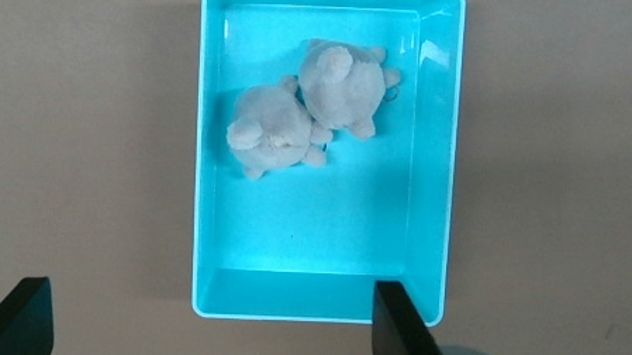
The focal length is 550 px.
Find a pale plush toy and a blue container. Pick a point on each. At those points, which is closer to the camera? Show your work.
Pale plush toy: at (272, 134), depth ≈ 53.9 cm
Blue container: at (296, 241), depth ≈ 62.2 cm
Compare the depths: 53.9 < 62.2
Closer: pale plush toy
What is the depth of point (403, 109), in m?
0.61
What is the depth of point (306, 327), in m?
0.63
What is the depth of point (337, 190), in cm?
61.7
